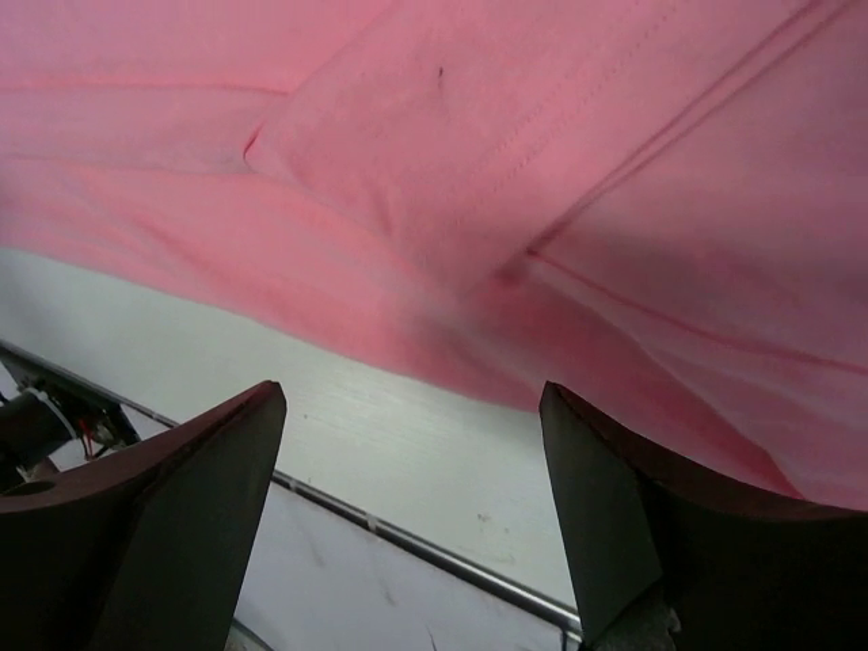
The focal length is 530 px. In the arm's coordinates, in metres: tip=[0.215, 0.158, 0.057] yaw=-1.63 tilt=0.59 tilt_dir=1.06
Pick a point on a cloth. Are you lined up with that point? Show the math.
Cloth: pixel (490, 200)
Where the gripper would land: (486, 313)
Error right in the picture ≈ -0.001 m
Error up in the picture ≈ 0.041 m
Picture right, in the arm's axes = (cos(yaw), sin(yaw)) = (cos(-1.63), sin(-1.63)) = (-0.059, -0.998)
Picture up, in the arm's axes = (-sin(yaw), cos(yaw)) = (0.998, -0.059)
Move = error right × picture right + error up × picture up = -0.001 × (-0.059, -0.998) + 0.041 × (0.998, -0.059) = (0.041, -0.001) m
Target = tip + move = (0.215, 0.158) + (0.041, -0.001) = (0.256, 0.157) m
Distance to move = √(0.041² + (-0.001)²) = 0.041 m
Lined up (within 0.02 m)? 0.041 ≥ 0.02, so no
